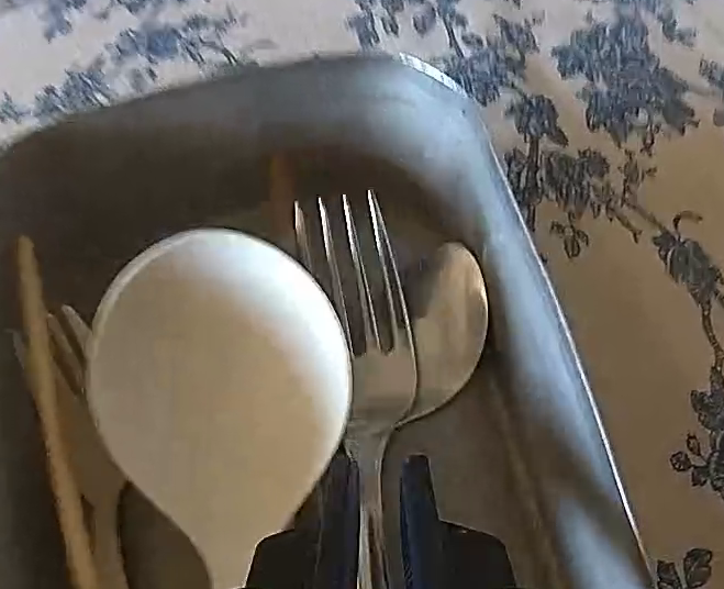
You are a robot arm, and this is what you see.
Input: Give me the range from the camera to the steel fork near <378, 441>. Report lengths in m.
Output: 0.158 meters, roughly.
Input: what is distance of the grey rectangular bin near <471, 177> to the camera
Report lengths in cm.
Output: Approximately 15.8 centimeters.
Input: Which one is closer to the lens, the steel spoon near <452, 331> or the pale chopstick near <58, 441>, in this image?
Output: The pale chopstick, it seems.
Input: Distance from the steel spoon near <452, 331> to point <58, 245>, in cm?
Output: Around 10.4 centimeters.
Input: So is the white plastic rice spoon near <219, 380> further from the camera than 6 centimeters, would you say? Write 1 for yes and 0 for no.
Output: 1
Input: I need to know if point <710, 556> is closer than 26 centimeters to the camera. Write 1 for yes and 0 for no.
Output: 1
